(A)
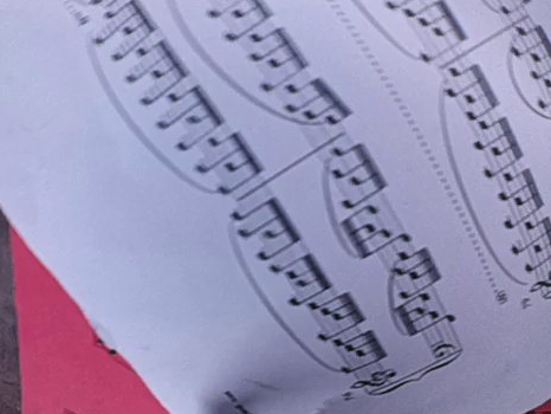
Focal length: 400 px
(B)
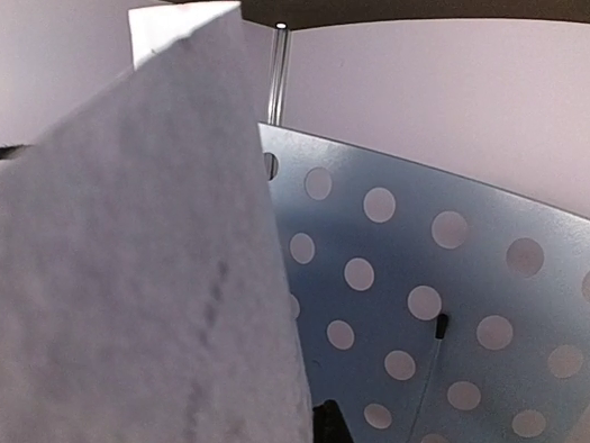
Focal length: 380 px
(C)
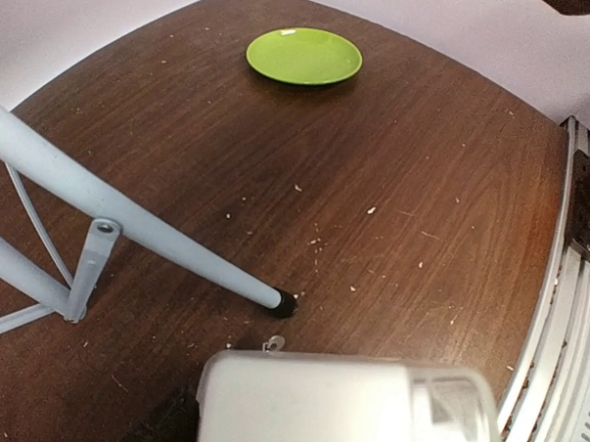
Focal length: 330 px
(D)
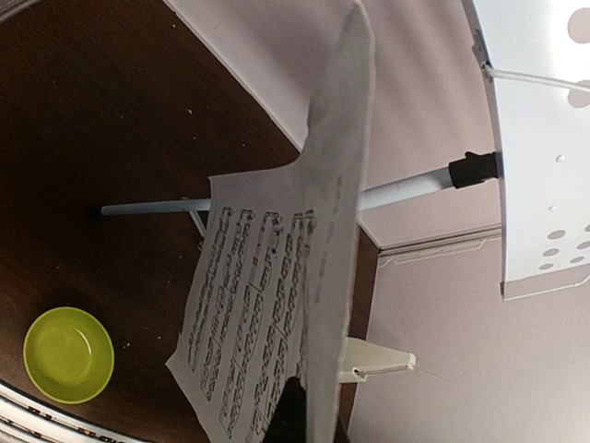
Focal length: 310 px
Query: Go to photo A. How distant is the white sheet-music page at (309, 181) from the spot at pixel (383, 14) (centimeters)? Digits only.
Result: 3.5
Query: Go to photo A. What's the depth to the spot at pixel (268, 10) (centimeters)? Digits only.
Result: 7.0
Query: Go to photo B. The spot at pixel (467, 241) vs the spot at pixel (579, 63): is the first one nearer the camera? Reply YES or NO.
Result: YES
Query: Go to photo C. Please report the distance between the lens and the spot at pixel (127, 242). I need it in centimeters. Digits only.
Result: 26.0
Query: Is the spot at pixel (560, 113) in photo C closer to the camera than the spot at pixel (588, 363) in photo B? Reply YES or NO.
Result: NO
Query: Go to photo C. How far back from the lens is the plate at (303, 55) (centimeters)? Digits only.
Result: 41.1
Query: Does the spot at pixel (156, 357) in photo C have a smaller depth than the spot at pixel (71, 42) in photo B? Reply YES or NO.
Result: YES
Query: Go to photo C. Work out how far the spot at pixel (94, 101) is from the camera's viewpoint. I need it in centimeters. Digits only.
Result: 36.6
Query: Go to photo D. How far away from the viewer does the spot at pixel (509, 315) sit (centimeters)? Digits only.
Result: 68.9
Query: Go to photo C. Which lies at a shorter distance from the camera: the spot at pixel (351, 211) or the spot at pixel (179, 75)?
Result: spot at pixel (351, 211)
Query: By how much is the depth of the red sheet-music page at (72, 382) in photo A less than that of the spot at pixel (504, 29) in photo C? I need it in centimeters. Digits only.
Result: 31.3
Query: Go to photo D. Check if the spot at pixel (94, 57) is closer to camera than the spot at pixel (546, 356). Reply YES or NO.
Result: YES
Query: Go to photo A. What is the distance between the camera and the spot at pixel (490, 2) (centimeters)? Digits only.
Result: 6.4
